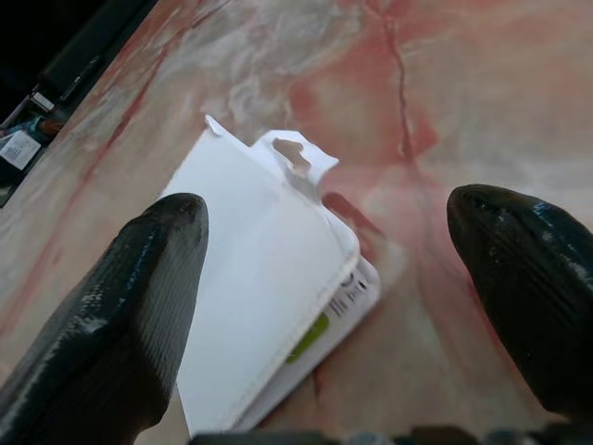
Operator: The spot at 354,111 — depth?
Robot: 17.3 cm
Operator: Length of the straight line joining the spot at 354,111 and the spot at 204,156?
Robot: 7.1 cm
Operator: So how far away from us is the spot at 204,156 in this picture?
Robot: 16.9 cm
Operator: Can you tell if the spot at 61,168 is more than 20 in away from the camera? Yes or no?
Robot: no
